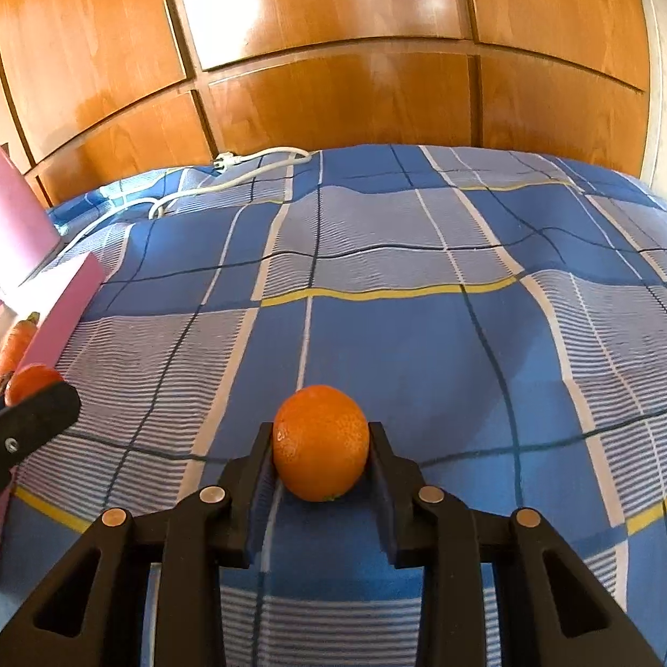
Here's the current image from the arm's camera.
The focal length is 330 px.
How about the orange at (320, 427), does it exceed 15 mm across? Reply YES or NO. YES
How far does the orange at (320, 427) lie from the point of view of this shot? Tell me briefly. The orange at (320, 427) is at a depth of 9.8 cm.
